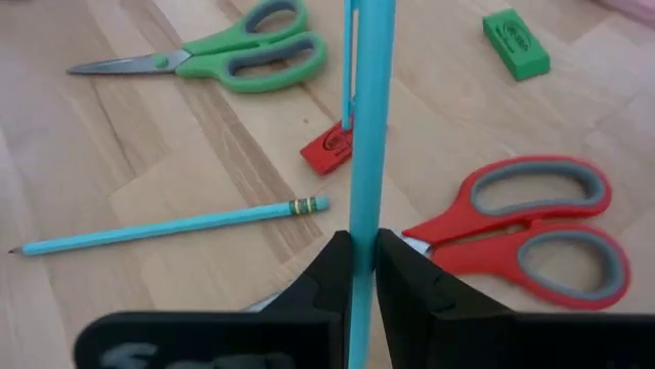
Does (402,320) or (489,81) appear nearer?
(402,320)

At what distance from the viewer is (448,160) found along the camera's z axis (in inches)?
7.04

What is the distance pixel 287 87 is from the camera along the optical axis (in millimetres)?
211

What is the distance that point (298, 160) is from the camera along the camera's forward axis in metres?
0.190

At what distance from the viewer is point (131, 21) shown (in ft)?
0.841

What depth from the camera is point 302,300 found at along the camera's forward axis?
0.061 meters

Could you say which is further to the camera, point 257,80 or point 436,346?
point 257,80

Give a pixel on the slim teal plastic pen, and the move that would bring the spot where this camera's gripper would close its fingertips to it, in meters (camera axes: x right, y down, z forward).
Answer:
[367,123], offset (0.000, -0.035, -0.021)

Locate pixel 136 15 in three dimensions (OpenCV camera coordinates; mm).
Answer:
(-152, -134, 258)

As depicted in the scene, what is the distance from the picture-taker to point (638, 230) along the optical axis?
0.153 m

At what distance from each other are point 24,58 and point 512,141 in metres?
0.352

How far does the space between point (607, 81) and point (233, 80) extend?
218 millimetres

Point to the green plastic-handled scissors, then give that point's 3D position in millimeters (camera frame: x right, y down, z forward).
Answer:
(220, 55), at (-72, -86, 217)

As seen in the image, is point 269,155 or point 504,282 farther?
point 269,155

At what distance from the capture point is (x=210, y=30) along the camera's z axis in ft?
0.792

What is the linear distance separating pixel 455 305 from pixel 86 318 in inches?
7.56

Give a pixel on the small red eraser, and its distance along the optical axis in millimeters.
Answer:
[328,146], 185 millimeters

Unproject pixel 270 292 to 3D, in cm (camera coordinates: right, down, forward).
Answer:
(-2.9, 5.3, 16.4)

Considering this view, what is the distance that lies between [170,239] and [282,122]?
92 mm

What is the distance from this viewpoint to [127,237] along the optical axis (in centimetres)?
18.2
